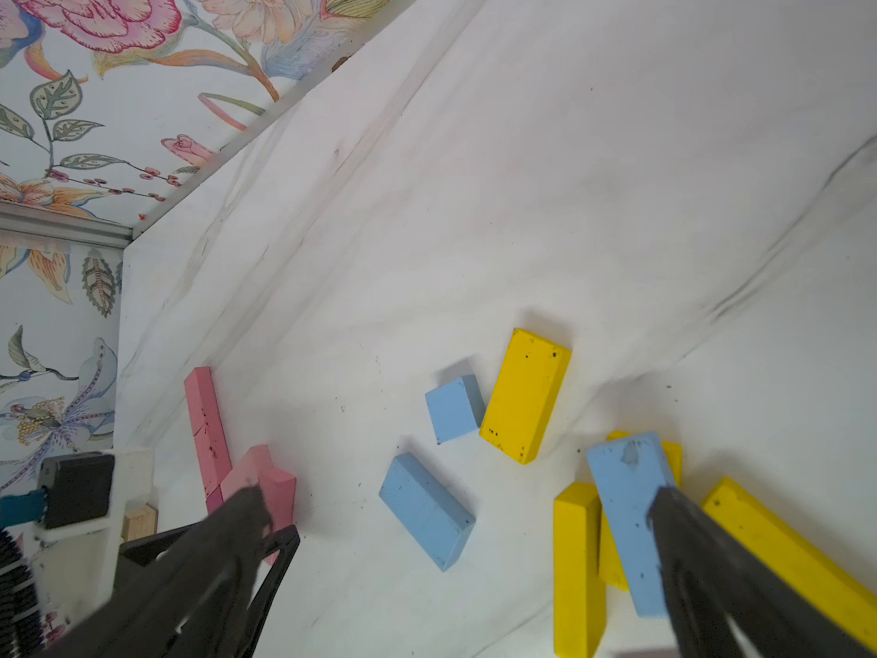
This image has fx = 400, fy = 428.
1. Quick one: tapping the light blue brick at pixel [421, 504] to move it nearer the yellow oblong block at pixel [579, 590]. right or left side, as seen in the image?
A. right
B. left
B
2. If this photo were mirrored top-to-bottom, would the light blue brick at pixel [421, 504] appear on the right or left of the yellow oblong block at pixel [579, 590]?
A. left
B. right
A
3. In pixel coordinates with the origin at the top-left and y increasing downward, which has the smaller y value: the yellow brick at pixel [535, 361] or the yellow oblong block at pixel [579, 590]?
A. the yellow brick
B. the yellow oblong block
A
